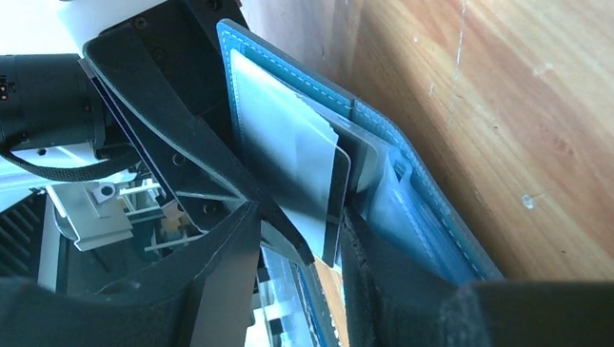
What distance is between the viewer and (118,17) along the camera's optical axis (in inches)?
6.88

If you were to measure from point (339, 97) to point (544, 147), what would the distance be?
60mm

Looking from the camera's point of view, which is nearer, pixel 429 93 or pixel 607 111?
pixel 607 111

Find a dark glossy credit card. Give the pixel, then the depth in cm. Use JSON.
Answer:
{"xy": [339, 188], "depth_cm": 13.3}

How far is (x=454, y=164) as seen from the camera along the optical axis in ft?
0.345

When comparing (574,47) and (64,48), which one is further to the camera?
(64,48)

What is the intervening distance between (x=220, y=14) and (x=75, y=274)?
191.34 inches

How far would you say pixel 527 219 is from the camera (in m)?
0.083

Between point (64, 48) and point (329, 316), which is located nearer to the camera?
point (329, 316)

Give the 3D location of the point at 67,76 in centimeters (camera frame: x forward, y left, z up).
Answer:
(23.0, 13.6, 5.5)

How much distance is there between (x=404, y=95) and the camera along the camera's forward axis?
12.4cm

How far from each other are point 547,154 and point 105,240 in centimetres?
97.4

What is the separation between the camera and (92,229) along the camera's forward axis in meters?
0.858

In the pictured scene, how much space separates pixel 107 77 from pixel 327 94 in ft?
0.309

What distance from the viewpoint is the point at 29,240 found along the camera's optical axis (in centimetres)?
397.2

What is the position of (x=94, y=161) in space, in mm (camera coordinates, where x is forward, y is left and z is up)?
(301, 155, 9)

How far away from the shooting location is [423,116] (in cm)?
11.6

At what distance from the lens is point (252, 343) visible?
42.44 inches

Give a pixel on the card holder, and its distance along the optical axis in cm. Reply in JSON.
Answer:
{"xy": [409, 205], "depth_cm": 11.0}
